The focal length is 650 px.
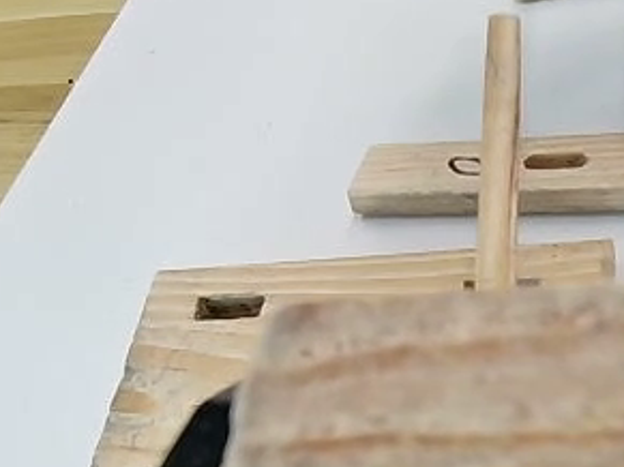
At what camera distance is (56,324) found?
36.8 cm

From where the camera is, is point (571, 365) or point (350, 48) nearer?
point (571, 365)

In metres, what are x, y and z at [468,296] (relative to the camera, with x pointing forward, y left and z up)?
(0.067, -0.016, -0.007)

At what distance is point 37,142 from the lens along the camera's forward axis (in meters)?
0.46

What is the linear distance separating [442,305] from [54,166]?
403 mm

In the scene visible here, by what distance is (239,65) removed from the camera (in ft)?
1.40

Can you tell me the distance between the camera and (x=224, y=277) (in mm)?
306

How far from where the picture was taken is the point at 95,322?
359 mm

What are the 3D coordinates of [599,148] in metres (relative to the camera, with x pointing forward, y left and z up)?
(0.281, -0.129, 0.040)

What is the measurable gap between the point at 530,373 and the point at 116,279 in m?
0.33

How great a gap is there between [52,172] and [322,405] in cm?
40.0

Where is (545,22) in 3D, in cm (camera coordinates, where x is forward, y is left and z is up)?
(35.8, -12.9, 11.8)

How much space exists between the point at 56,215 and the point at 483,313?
0.38m

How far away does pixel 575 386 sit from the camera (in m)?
0.06

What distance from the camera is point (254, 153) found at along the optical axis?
38.2cm

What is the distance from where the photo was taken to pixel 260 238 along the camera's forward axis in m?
0.35

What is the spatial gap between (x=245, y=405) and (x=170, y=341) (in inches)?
9.44

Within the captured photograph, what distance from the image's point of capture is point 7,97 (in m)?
0.50

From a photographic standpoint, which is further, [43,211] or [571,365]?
[43,211]
